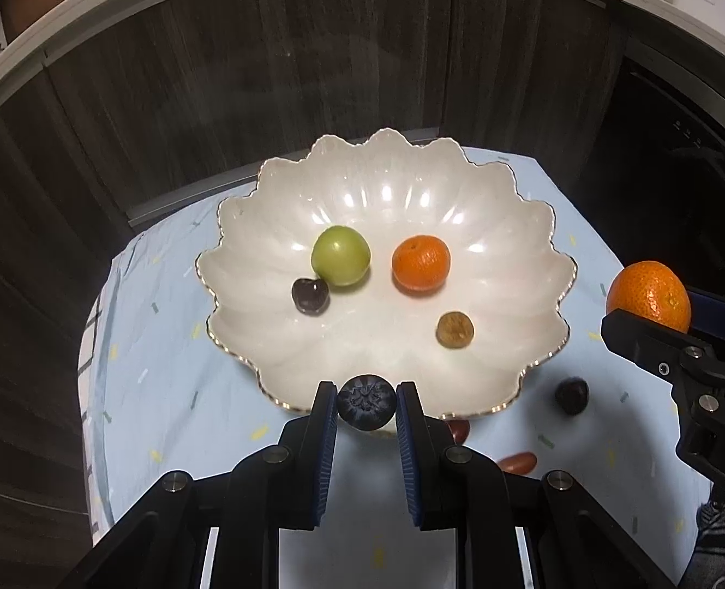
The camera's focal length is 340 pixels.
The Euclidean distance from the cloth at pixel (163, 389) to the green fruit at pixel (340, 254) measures 188 mm.
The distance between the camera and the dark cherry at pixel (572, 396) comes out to 207 mm.
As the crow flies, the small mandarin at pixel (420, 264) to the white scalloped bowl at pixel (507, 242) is 94 mm.
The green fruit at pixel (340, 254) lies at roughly 256 mm from the camera.
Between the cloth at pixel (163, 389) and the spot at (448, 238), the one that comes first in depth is the cloth at pixel (163, 389).
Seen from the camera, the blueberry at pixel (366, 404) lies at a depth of 115 mm.
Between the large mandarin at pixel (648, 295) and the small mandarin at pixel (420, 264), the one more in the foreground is the large mandarin.
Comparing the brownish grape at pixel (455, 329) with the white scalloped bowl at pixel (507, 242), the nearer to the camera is the brownish grape.
